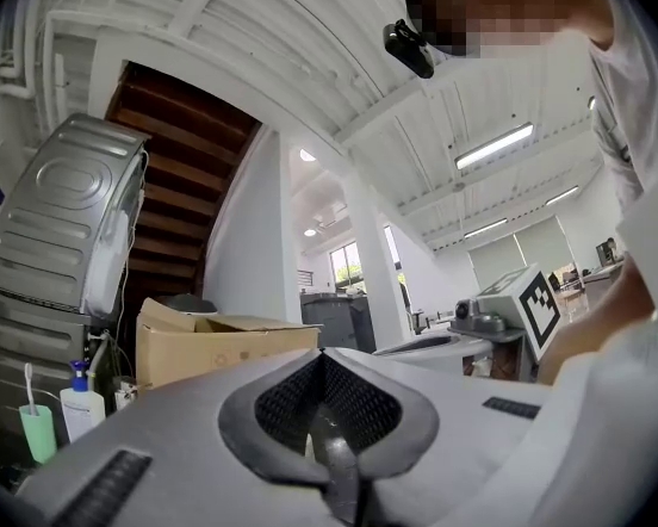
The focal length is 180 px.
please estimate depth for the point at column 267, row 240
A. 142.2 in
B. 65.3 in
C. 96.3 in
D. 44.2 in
D
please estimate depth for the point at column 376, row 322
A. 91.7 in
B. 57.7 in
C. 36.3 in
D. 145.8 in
B
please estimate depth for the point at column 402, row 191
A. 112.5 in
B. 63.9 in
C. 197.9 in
A
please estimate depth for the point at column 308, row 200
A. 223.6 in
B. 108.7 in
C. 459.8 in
B
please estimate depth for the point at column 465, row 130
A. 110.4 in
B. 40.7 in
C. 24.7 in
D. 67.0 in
D
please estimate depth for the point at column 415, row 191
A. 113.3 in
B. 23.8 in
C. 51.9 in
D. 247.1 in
A
